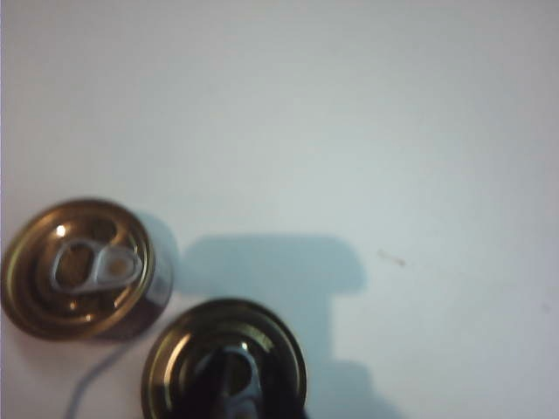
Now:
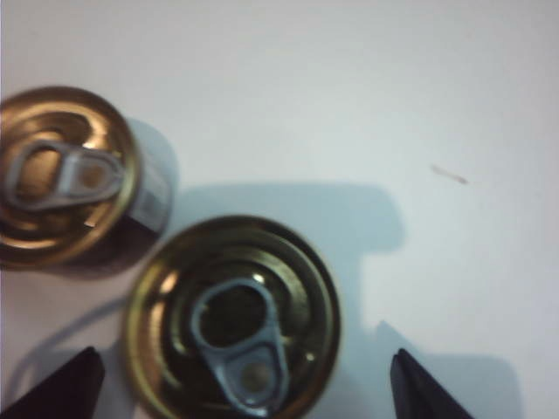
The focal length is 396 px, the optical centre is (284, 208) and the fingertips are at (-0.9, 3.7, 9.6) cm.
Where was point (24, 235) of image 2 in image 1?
[63, 312]
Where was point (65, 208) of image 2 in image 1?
[97, 292]
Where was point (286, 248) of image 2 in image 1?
[266, 323]
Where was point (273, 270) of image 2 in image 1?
[256, 340]
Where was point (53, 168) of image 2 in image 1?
[87, 261]
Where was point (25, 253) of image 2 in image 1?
[64, 327]
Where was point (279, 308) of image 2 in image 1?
[260, 369]
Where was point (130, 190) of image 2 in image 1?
[146, 278]
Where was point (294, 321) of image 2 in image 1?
[272, 378]
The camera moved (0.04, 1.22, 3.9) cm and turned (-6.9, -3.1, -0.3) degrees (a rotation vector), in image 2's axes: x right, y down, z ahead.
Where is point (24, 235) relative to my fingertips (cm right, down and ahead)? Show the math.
In image 1: (63, 312)
Lens distortion: small
Corrected for the turn = (63, 312) rotated by (6.9, 3.1, 0.3) degrees = (95, 259)
Parallax in x = 95 - 24 = 71 px
Pixels from centre = 95 - 284 = -189 px
Depth = (focal length * move right - pixels from centre * move ahead) / parallax = (396 * 0.04 - (-189) * 3.9) / 71 = (15.84 - (-737.1)) / 71 = 752.94 / 71 = 10.6 cm
Right of the camera = (x - centre x) * depth / focal length = (24 - 284) * 10.6 / 396 = -7.0 cm
Down from the camera = (y - centre y) * depth / focal length = (235 - 208) * 10.6 / 396 = 0.7 cm
Offset = (right, down, depth) - fingertips = (-7.0, 0.7, 10.6) - (-0.9, 3.7, 9.6) = (-6.1, -3.0, 1.0) cm
If I closed now, would that point be between the fingertips? no
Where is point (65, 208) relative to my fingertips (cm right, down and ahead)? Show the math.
In image 1: (97, 292)
Lens distortion: small
Corrected for the turn = (97, 292) rotated by (6.9, 3.1, 0.3) degrees = (125, 241)
Parallax in x = 125 - 65 = 60 px
Pixels from centre = 125 - 284 = -159 px
Depth = (focal length * move right - pixels from centre * move ahead) / parallax = (396 * 0.04 - (-159) * 3.9) / 60 = (15.84 - (-620.1)) / 60 = 635.94 / 60 = 10.6 cm
Right of the camera = (x - centre x) * depth / focal length = (65 - 284) * 10.6 / 396 = -5.9 cm
Down from the camera = (y - centre y) * depth / focal length = (208 - 208) * 10.6 / 396 = 0.0 cm
Offset = (right, down, depth) - fingertips = (-5.9, 0.0, 10.6) - (-0.9, 3.7, 9.6) = (-5.0, -3.7, 1.0) cm
If I closed now, would that point be between the fingertips? no
